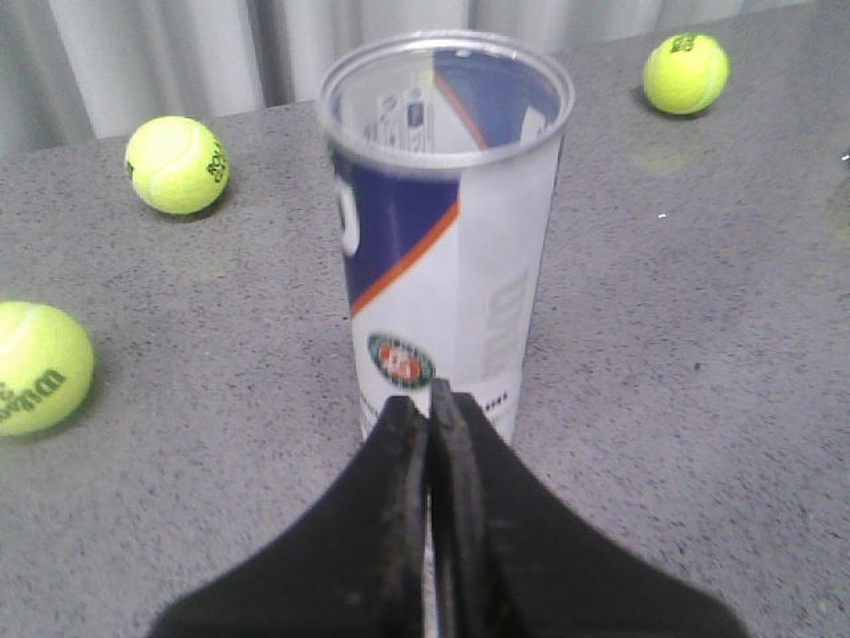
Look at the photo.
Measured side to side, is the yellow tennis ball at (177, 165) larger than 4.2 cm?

yes

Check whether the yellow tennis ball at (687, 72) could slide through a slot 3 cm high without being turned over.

no

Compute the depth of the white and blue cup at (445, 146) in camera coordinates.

about 24.7 cm

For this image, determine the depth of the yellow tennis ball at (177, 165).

about 44.1 cm

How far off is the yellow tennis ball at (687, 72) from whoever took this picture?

about 54.9 cm

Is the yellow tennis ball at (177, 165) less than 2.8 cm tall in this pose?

no

